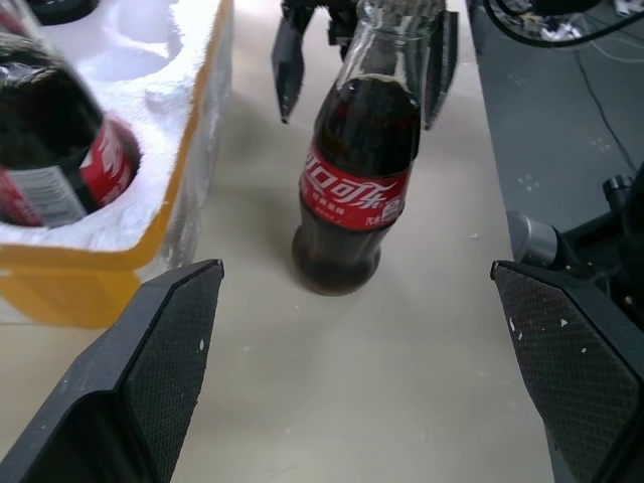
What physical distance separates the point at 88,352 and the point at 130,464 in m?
0.019

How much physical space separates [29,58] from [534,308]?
0.521ft

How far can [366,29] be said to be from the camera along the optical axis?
0.468ft

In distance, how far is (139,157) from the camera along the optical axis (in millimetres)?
164

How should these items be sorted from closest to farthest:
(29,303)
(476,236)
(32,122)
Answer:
(32,122) → (29,303) → (476,236)

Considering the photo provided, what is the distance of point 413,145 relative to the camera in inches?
6.33

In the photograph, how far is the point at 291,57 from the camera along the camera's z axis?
8.62 inches

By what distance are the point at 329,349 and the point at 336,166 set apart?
0.110 metres

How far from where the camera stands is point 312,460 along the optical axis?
0.628 ft

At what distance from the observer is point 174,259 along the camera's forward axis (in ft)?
0.653

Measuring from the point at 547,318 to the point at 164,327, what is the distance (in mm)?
73

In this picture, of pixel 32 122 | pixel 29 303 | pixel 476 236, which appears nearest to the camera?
pixel 32 122

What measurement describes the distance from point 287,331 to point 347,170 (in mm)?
107

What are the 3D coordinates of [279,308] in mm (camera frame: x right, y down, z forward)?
(-24, 38, 230)

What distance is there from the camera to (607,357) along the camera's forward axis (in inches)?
2.44

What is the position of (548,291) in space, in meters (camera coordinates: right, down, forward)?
(0.045, 0.010, 0.078)

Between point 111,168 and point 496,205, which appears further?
point 496,205

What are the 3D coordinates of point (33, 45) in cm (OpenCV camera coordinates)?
(-9.3, -6.4, 12.6)

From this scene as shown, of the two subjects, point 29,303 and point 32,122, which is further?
point 29,303

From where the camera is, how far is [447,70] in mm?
199

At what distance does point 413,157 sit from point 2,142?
14.5 cm

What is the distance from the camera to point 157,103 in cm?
17.9
